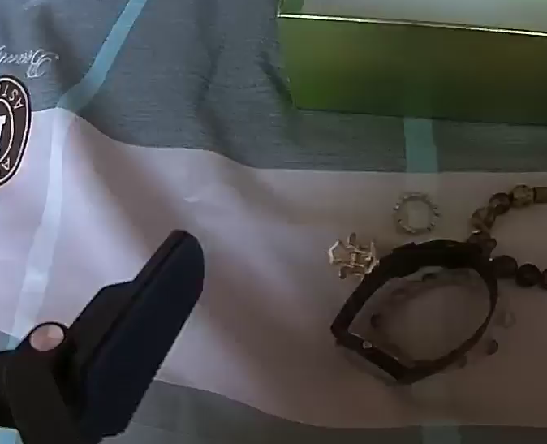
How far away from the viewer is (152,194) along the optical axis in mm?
259

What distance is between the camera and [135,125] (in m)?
0.28

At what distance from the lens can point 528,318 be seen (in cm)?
20.5

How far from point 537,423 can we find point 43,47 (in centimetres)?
36.0

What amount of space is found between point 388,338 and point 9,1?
376 millimetres

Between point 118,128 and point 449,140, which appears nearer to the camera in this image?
point 449,140

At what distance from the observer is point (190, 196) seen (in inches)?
10.06

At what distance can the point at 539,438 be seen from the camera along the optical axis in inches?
7.21

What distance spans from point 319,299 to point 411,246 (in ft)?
0.16

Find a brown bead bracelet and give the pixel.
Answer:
[538, 234]

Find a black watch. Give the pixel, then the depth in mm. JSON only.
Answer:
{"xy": [417, 320], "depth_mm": 215}

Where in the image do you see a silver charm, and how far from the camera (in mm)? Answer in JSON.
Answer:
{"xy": [353, 256], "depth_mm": 225}

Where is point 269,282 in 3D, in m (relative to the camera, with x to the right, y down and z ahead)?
(-0.003, 0.028, 0.233)

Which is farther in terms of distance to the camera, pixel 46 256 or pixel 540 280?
pixel 46 256

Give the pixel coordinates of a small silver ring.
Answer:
(417, 214)

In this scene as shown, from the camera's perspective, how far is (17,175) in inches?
11.01

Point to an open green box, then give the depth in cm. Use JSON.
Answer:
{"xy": [518, 71], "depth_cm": 20.1}

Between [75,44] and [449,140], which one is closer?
[449,140]

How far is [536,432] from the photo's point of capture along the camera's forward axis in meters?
0.18

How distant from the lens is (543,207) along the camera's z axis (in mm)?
222

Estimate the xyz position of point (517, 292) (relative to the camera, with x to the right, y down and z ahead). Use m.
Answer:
(0.108, 0.037, 0.210)

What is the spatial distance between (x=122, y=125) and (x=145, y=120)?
15 millimetres
